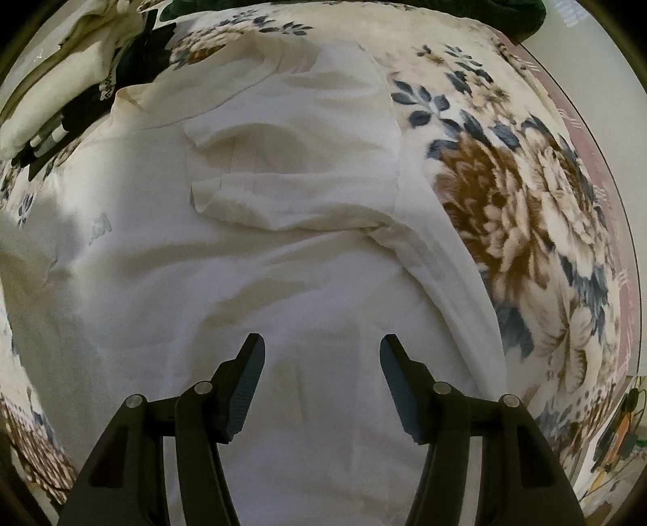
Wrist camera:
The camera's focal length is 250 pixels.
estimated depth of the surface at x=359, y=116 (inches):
6.5
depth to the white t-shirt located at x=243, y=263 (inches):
6.4
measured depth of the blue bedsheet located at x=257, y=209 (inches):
Not in this picture.
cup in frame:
N.
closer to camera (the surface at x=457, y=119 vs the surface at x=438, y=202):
surface at x=438, y=202
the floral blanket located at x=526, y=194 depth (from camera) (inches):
7.6
